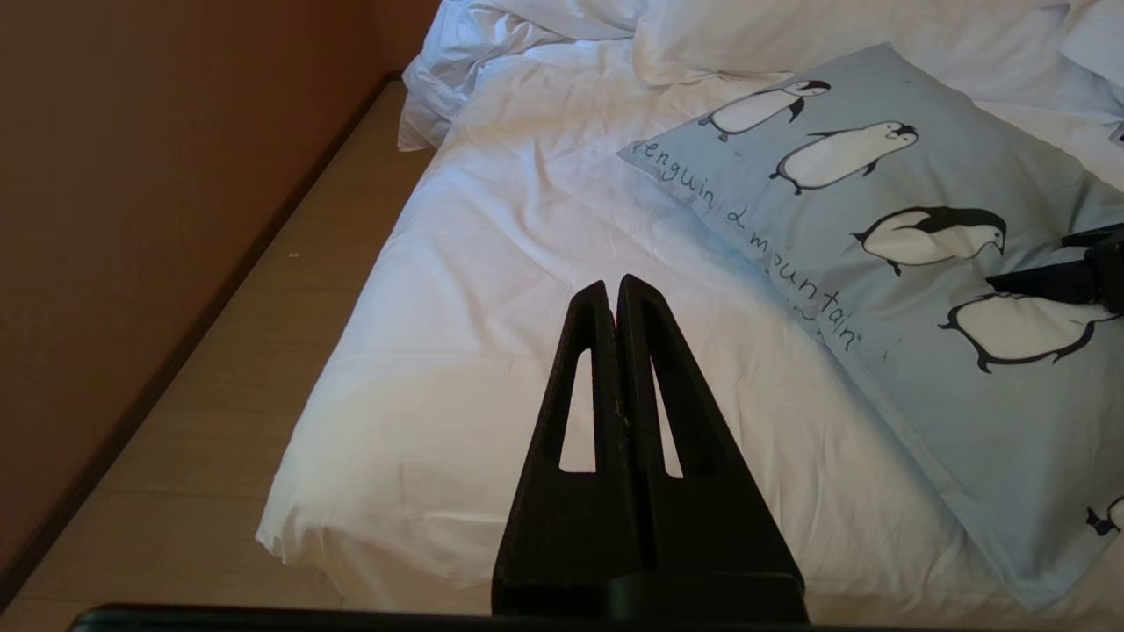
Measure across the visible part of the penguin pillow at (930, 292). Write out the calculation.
True size ≈ 24.1 cm
Opposite edges: (846, 369), (1077, 161)
Apparent size = √((1077 - 846)² + (369 - 161)²) = 311 px
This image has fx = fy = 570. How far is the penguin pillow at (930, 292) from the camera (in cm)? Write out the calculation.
Depth = focal length · true size / apparent size = 570 · 24.1 / 311 = 44.2 cm
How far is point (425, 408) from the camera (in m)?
0.51
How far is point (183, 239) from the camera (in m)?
1.34
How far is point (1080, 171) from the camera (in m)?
0.45
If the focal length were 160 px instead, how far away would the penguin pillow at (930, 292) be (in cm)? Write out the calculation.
Depth = focal length · true size / apparent size = 160 · 24.1 / 311 = 12.4 cm
